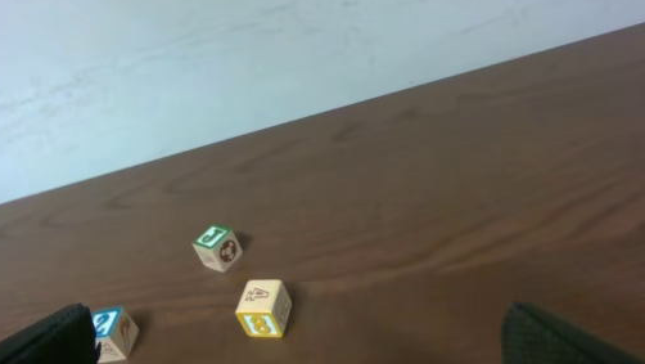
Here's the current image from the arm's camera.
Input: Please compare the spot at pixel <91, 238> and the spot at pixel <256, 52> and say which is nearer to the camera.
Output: The spot at pixel <91, 238>
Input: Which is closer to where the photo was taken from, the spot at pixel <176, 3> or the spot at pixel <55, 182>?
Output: The spot at pixel <176, 3>
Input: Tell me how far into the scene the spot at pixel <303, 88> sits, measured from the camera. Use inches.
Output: About 24.6 inches
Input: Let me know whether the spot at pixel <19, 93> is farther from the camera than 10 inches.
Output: Yep
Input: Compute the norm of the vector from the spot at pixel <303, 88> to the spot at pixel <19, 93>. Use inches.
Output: About 17.6 inches
